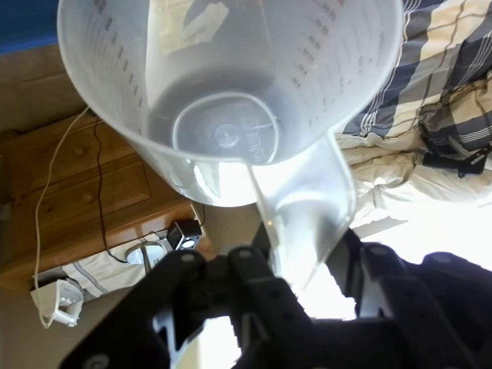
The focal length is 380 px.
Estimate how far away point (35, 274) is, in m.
1.262
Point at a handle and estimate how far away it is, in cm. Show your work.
Position in the image: (303, 185)
Endpoints: (264, 224), (354, 204)
Span in the image = sqrt((354 - 264)^2 + (224 - 204)^2) = 92 px
True span ≈ 3.4 cm
Distance = focal length * true span / span in the image = 380 * 3.4 / 92 = 14.0 cm
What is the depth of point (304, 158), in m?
0.145
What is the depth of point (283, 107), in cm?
23.8
